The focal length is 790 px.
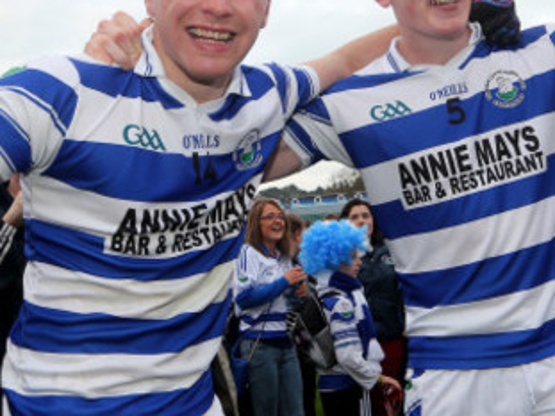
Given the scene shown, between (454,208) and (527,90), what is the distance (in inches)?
21.5

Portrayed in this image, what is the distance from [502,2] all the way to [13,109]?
1.97m

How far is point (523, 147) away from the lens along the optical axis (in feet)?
9.72

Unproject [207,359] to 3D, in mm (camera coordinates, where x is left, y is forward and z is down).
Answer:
(228, 2634, 499)

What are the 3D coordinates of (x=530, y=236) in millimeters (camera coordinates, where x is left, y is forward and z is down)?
(-949, 2911, 107)

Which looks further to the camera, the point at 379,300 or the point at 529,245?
the point at 379,300

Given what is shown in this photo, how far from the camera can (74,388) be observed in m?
2.38

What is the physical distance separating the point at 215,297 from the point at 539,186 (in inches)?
51.1

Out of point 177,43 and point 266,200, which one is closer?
point 177,43

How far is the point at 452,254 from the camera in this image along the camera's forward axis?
2993 millimetres

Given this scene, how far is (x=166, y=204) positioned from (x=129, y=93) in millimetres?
368

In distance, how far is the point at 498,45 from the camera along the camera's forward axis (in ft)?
10.3

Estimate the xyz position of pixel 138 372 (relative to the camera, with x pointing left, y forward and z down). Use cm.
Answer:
(42, 243, 50)

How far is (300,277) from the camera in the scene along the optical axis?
23.5 ft

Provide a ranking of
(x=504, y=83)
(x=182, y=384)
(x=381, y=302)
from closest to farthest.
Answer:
1. (x=182, y=384)
2. (x=504, y=83)
3. (x=381, y=302)

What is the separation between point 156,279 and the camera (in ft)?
8.09

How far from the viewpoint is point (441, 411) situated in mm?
2950

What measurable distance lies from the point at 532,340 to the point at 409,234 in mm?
608

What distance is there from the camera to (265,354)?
7352 mm

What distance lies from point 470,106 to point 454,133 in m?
0.13

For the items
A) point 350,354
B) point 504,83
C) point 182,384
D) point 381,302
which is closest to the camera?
point 182,384

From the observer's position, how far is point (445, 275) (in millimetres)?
3016
